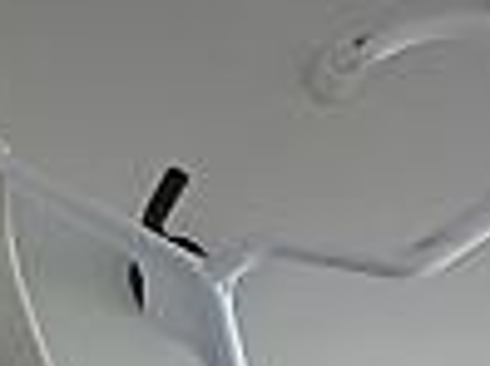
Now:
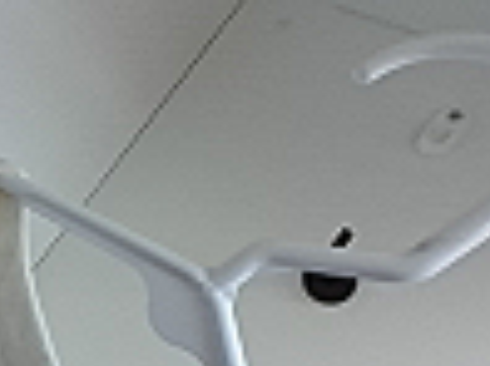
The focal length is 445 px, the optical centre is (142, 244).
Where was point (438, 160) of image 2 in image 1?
[334, 109]
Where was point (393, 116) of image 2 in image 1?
[278, 43]
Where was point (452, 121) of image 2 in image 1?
[356, 55]
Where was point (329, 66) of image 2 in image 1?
out of view
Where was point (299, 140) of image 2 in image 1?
[146, 69]
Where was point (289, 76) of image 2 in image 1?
out of view
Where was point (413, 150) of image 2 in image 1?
[301, 93]
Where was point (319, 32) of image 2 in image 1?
out of view
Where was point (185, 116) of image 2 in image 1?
out of view
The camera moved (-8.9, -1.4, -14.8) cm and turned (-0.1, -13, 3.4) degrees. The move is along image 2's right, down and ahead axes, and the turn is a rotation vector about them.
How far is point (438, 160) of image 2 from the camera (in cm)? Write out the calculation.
Same point in image 1: (334, 109)
Lens distortion: small
Without the rotation = (334, 109) rotated by (0.1, 13, -3.4) degrees = (459, 74)
Disparity in y = 74 - 160 = -86 px
Pixels from centre = 74 - 244 = -170 px
Depth = (focal length × move down - pixels from centre × move ahead) / disparity = (445 × (-1.4) - (-170) × (-14.8)) / (-86) = (-623 - 2516) / (-86) = -3139 / (-86) = 36.5 cm
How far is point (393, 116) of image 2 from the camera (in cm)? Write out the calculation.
Same point in image 1: (278, 43)
Lens distortion: small
Without the rotation = (278, 43) rotated by (0.1, 13, -3.4) degrees = (385, 10)
Disparity in y = 10 - 116 = -106 px
Pixels from centre = 10 - 244 = -234 px
Depth = (focal length × move down - pixels from centre × move ahead) / disparity = (445 × (-1.4) - (-234) × (-14.8)) / (-106) = (-623 - 3463.2) / (-106) = -4086.2 / (-106) = 38.5 cm
